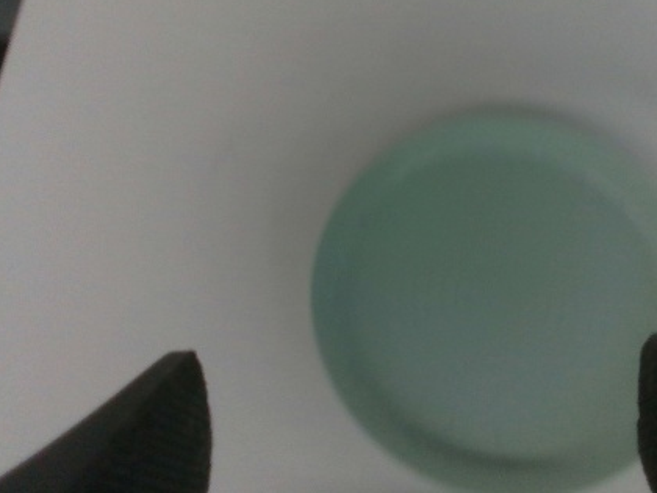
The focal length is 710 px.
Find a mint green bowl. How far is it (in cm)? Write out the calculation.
Pixel: (509, 298)
Edge pixels: (408, 464), (598, 136)
Apparent size = √((598 − 408)² + (464 − 136)²) = 379 px
Actual size ≈ 19.6 cm
Depth = focal length × actual size / apparent size = 710 × 19.6 / 379 = 36.7 cm
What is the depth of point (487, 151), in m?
0.38
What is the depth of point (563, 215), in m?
0.37
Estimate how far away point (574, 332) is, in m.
0.35
